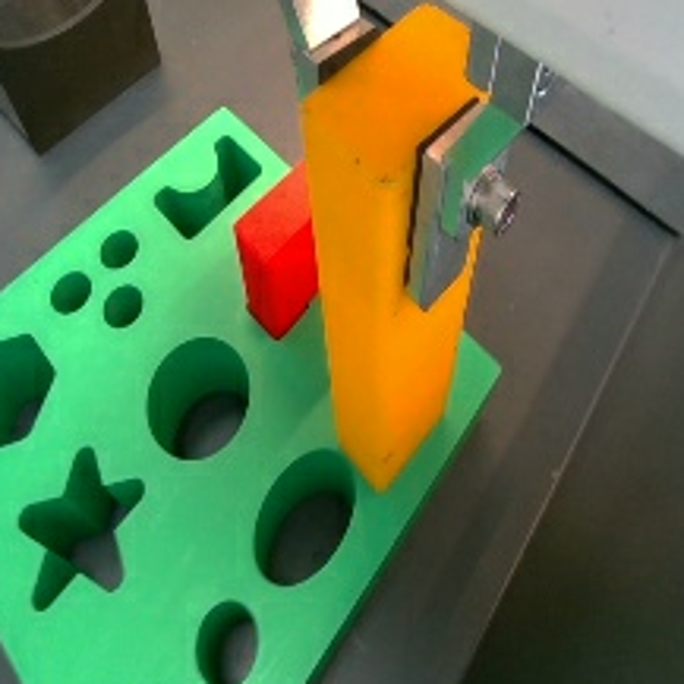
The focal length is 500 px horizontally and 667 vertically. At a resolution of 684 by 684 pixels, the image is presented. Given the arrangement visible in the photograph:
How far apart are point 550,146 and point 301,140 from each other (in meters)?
0.206

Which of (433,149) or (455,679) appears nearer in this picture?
(433,149)

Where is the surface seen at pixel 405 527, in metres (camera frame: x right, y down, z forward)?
(0.031, 0.069, 0.244)

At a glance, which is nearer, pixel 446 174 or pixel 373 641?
pixel 446 174

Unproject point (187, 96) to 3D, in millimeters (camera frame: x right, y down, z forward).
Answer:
(-131, -157, 418)

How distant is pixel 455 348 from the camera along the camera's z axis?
0.673 feet

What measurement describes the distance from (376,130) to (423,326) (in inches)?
2.51

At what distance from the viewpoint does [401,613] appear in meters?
0.264

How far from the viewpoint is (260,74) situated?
0.430m

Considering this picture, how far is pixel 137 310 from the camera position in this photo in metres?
0.295

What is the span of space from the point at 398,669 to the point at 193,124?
0.337 meters

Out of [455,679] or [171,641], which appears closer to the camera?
[171,641]

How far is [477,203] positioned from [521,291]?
0.258m

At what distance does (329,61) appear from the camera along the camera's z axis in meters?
0.122

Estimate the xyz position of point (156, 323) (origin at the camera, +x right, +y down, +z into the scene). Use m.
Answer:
(-0.102, -0.008, 0.273)

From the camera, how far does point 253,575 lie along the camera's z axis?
0.224 meters

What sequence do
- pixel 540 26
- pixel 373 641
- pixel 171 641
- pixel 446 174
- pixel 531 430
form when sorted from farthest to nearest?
pixel 531 430
pixel 373 641
pixel 171 641
pixel 446 174
pixel 540 26

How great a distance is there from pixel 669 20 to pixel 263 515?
0.721ft

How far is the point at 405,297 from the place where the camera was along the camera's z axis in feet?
0.477

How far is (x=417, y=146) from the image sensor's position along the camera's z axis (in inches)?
4.53

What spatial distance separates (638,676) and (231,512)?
0.554 feet

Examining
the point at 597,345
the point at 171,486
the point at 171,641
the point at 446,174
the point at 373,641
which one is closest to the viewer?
the point at 446,174

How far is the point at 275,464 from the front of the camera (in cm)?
24.3
